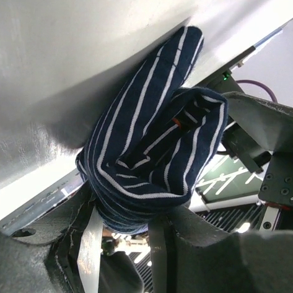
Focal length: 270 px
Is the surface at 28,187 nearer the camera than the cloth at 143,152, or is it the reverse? The cloth at 143,152 is nearer.
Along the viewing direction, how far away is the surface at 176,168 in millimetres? Roughly 98 mm from the viewpoint.
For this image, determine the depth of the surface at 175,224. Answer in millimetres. The camera is 81 mm from the surface at 175,224.
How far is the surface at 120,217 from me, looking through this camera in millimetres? Roughly 101 mm.
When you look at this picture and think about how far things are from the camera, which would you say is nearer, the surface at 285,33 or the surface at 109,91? the surface at 109,91
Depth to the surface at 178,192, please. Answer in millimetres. Depth: 95 mm.
